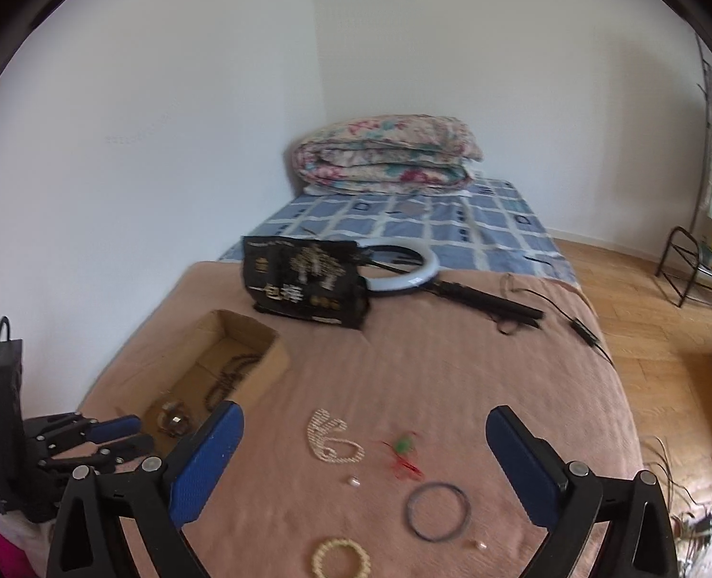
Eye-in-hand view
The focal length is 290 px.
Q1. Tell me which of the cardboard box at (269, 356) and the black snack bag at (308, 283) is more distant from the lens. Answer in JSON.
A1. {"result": "black snack bag"}

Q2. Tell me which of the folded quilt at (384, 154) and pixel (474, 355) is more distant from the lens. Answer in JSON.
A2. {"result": "folded quilt at (384, 154)"}

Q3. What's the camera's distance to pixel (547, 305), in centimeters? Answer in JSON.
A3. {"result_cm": 49}

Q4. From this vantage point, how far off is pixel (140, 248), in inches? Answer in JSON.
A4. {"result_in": 22}

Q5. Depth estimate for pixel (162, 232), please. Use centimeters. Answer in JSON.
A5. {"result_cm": 62}

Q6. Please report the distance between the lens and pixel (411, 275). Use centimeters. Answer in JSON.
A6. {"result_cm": 55}

